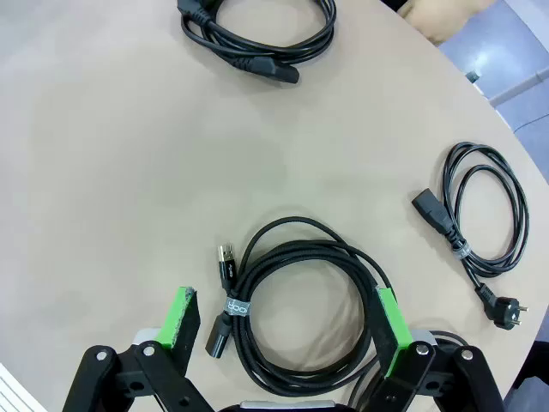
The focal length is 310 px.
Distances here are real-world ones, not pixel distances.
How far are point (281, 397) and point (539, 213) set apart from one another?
413 mm

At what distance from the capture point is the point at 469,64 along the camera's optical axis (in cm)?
147.7

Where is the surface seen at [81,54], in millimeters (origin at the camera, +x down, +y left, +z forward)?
(-163, 199, 242)

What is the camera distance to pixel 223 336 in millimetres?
226

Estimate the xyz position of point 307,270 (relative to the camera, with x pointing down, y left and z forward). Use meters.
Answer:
(0.048, -0.027, 0.258)

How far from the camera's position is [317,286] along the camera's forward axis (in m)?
0.258

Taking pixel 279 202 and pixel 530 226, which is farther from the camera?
pixel 530 226

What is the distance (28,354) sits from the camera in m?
0.203

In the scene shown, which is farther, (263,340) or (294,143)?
(294,143)

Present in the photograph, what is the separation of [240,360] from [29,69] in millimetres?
360

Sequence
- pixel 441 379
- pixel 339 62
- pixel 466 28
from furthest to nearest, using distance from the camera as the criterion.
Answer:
pixel 466 28 > pixel 339 62 > pixel 441 379

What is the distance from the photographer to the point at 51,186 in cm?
22.6

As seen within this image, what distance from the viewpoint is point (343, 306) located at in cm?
26.0

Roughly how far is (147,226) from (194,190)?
0.161ft

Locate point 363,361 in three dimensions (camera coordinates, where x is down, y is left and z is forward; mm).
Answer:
(137, -81, 258)

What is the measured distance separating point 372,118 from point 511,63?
2310mm

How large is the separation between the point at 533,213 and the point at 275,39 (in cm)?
39.8

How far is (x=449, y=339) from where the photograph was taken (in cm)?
27.4

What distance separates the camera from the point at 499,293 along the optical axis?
296 mm

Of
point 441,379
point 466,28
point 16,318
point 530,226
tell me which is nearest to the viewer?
point 441,379

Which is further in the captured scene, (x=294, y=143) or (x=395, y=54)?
(x=395, y=54)

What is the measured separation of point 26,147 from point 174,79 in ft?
0.532

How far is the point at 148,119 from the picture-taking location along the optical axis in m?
0.249
